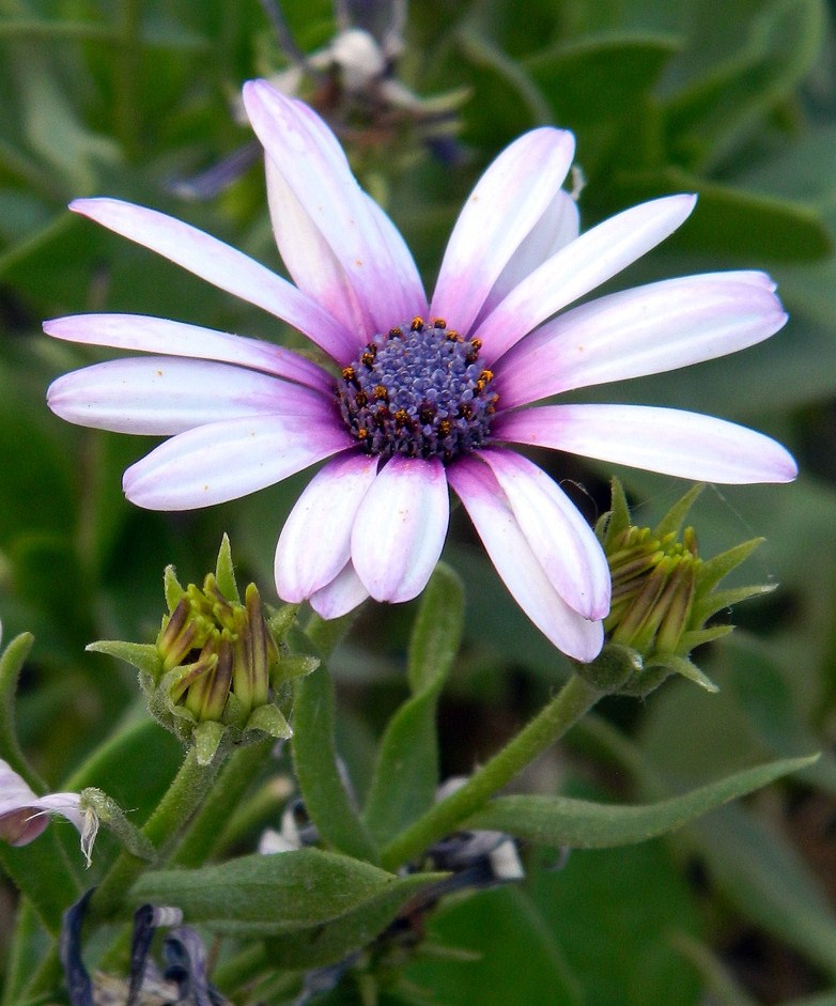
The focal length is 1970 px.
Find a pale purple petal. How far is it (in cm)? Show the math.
Pixel: (652, 442)
Edge pixels: (498, 418), (795, 465)
Size in pixels = √((795 − 498)² + (465 − 418)²) = 301 px
True size ≈ 2.3 cm
Depth = focal length × true size ÷ size in pixels = 1970 × 2.3 ÷ 301 = 15.1 cm
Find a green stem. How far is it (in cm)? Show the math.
Pixel: (494, 773)
Edge pixels: (385, 867), (592, 687)
Size in pixels = √((592 − 385)² + (867 − 687)²) = 274 px
True size ≈ 2.3 cm
Depth = focal length × true size ÷ size in pixels = 1970 × 2.3 ÷ 274 = 16.5 cm
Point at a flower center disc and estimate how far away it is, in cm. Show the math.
Pixel: (418, 392)
Edge pixels: (337, 397), (495, 392)
Size in pixels = √((495 − 337)² + (397 − 392)²) = 158 px
True size ≈ 1.4 cm
Depth = focal length × true size ÷ size in pixels = 1970 × 1.4 ÷ 158 = 17.5 cm
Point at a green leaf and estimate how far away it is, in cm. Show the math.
Pixel: (619, 819)
Edge pixels: (465, 825), (815, 758)
Size in pixels = √((815 − 465)² + (825 − 758)²) = 356 px
True size ≈ 3.0 cm
Depth = focal length × true size ÷ size in pixels = 1970 × 3.0 ÷ 356 = 16.6 cm
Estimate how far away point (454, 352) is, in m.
0.173
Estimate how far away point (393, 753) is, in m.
0.179
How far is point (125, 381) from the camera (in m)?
0.149
